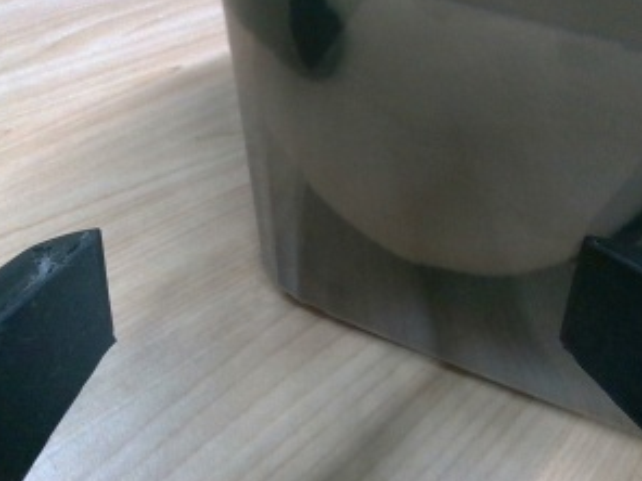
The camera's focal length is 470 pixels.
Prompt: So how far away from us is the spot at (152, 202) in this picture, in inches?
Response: About 7.5 inches from the camera.

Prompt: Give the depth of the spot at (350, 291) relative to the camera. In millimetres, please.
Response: 152 millimetres or so.

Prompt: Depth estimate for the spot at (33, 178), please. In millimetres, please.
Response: That's 193 millimetres.

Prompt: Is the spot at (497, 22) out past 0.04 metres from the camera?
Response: Yes

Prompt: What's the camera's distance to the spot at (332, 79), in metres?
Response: About 0.105 metres.

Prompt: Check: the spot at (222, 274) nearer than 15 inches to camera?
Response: Yes

